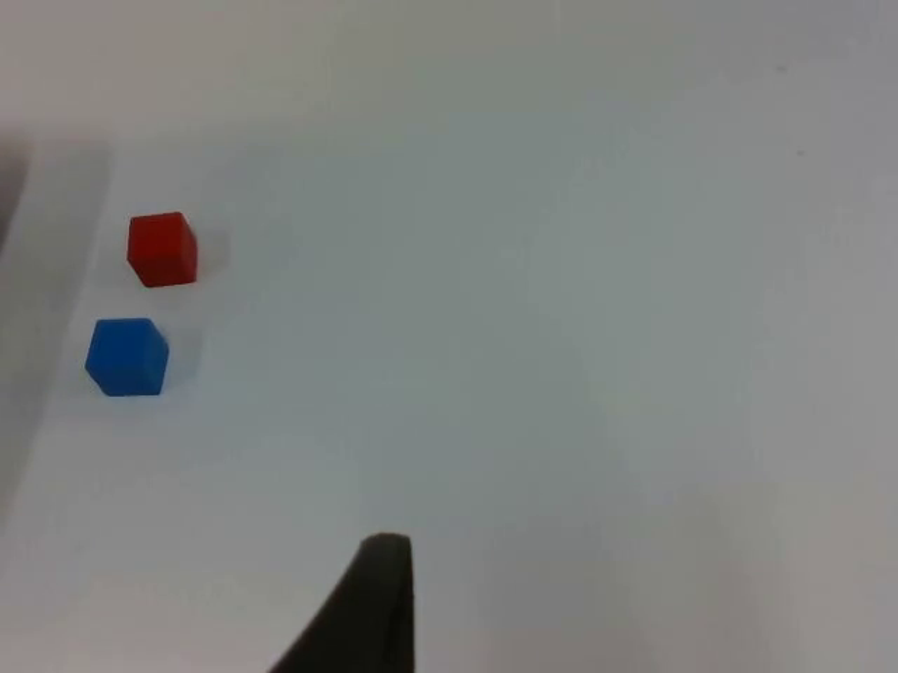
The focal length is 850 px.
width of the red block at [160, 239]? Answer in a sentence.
The red block at [160, 239] measures 3.7 cm across.
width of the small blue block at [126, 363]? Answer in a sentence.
The small blue block at [126, 363] measures 4.1 cm across.
